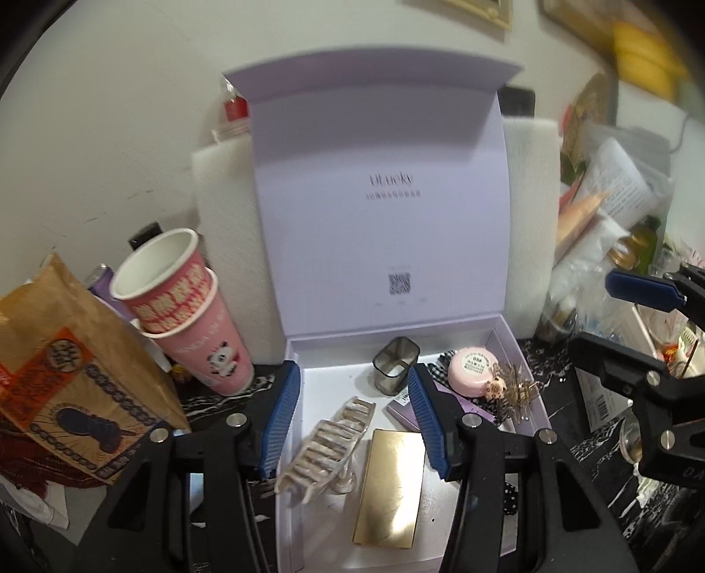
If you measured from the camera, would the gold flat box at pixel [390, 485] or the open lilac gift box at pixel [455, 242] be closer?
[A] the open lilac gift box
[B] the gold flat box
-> B
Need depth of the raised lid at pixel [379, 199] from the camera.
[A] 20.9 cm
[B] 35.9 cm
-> A
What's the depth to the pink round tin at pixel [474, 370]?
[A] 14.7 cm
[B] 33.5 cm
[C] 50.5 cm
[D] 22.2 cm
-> D
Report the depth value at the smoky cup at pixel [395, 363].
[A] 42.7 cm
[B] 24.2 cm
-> B
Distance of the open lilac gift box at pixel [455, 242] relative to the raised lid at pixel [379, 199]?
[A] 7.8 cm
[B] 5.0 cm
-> A
